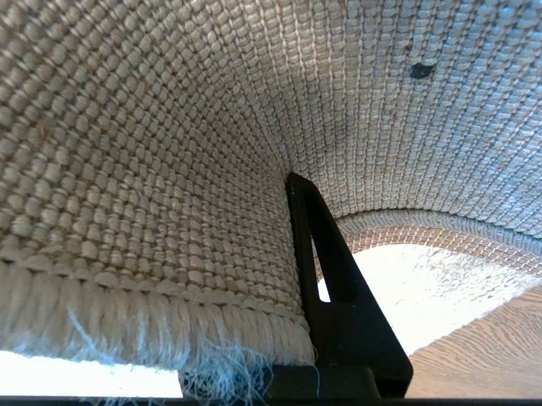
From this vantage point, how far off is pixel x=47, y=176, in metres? Roughly 0.065 m.
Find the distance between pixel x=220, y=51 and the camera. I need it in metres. Roughly 0.092 m.
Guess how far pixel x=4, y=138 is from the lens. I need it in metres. Roughly 0.060 m.
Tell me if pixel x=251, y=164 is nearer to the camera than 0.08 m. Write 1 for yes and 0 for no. 0
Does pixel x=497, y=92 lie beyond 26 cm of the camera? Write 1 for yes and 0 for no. 0
